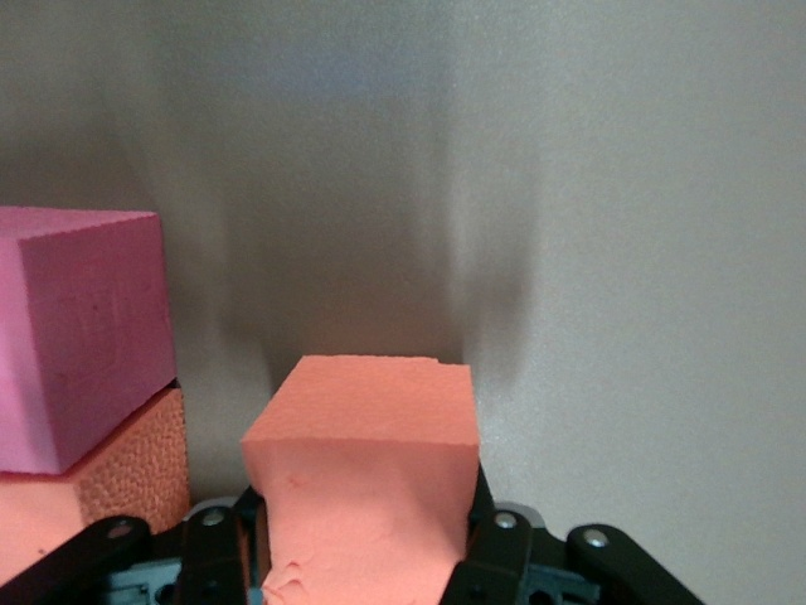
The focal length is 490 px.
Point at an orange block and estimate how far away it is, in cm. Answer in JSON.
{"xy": [362, 448], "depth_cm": 11.1}
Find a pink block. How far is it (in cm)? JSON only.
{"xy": [85, 322], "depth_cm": 12.7}
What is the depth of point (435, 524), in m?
0.115
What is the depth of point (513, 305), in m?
0.169
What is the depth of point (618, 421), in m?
0.180
